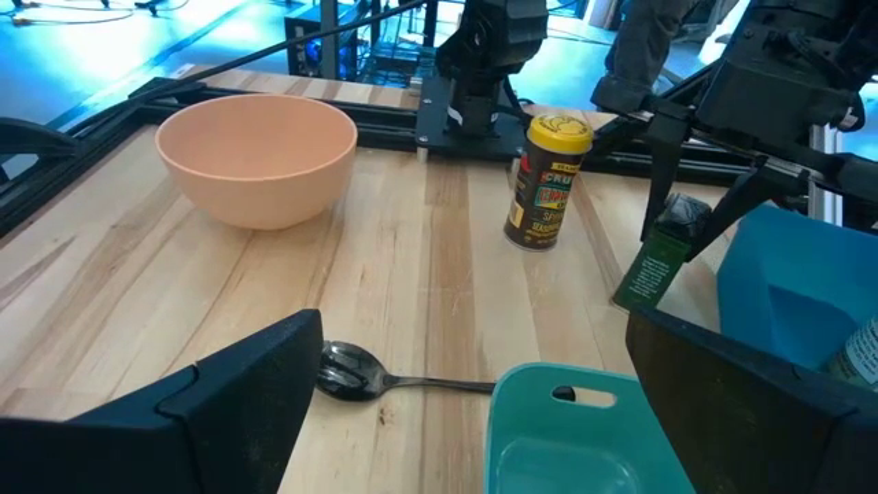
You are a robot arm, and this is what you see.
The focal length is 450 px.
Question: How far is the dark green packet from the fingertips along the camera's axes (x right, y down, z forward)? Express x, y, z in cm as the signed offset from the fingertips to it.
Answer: (14.4, -1.3, 20.3)

